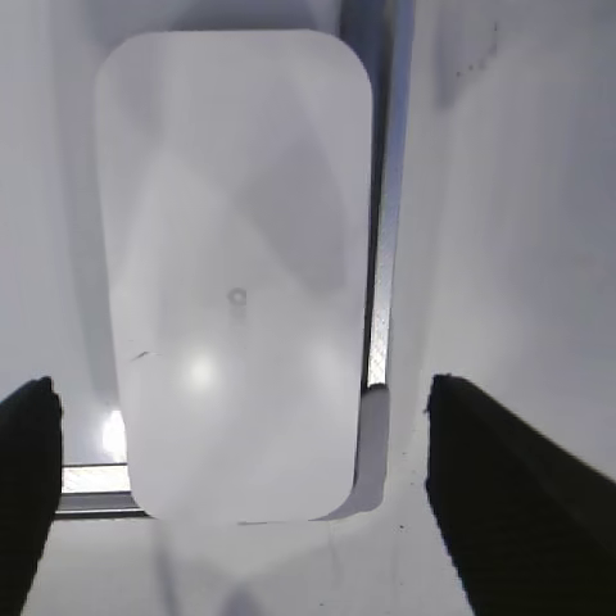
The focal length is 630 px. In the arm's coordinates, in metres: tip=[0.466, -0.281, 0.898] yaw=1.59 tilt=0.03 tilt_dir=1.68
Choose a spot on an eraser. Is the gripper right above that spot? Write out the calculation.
Eraser: pixel (236, 270)
Where the gripper would land: (235, 323)
Gap right in the image ~ 0.000 m
Gap up in the image ~ 0.014 m
Image right, in the arm's axes = (cos(yaw), sin(yaw)) = (cos(1.59), sin(1.59)) = (-0.019, 1.000)
Image up, in the arm's axes = (-sin(yaw), cos(yaw)) = (-1.000, -0.019)
Move = gap right * image right + gap up * image up = 0.000 * (-0.019, 1.000) + 0.014 * (-1.000, -0.019) = (-0.014, 0.000) m
Goal = tip + move = (0.466, -0.281) + (-0.014, 0.000) = (0.452, -0.281) m
Distance to move = sqrt((-0.014)**2 + 0.000**2) = 0.014 m
Lined up (within 0.02 m)? 0.014 < 0.02, so yes
